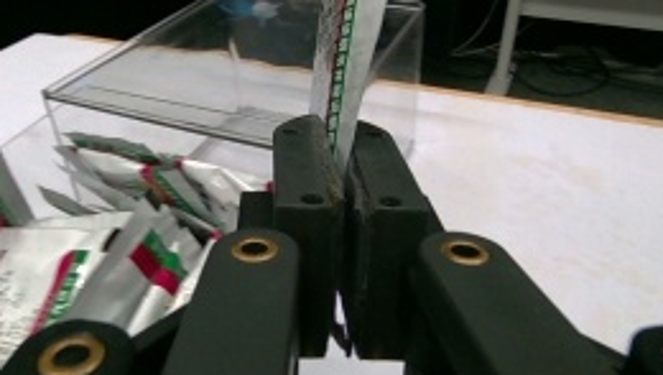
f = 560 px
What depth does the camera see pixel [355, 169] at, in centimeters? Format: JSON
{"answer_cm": 9.4}
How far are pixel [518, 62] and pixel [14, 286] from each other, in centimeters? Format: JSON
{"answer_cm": 203.6}
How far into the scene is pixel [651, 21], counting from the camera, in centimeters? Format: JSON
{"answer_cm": 161.4}
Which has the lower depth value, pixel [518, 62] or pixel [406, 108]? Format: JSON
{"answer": "pixel [406, 108]"}
